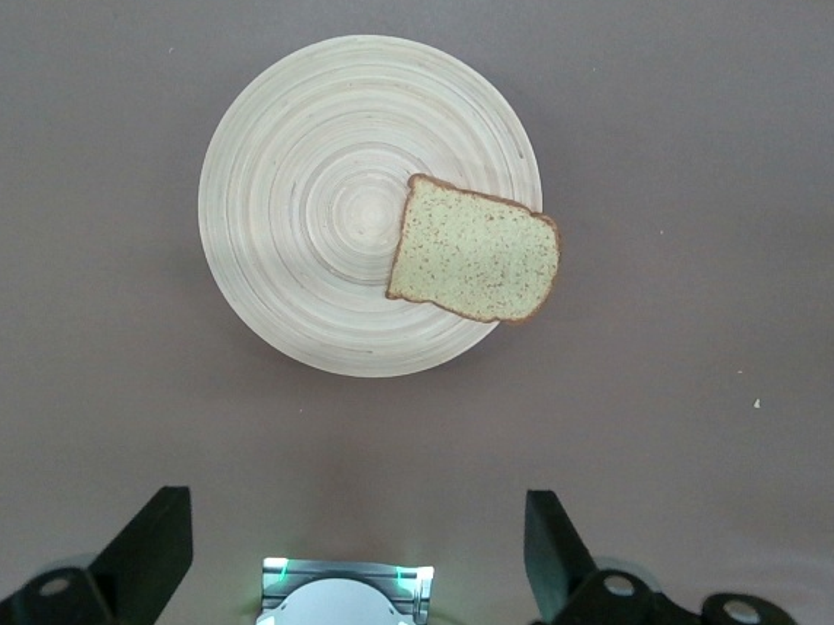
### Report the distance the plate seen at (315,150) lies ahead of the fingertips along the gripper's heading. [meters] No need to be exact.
0.35 meters.

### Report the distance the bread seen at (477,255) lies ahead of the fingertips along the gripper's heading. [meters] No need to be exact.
0.33 meters.

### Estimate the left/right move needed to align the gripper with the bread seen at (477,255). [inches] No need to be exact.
Right: 3 inches.

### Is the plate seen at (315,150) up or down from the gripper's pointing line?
Up.

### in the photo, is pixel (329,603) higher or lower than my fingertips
Lower.

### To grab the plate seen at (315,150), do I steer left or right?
Left.

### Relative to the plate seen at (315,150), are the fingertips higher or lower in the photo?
Lower.

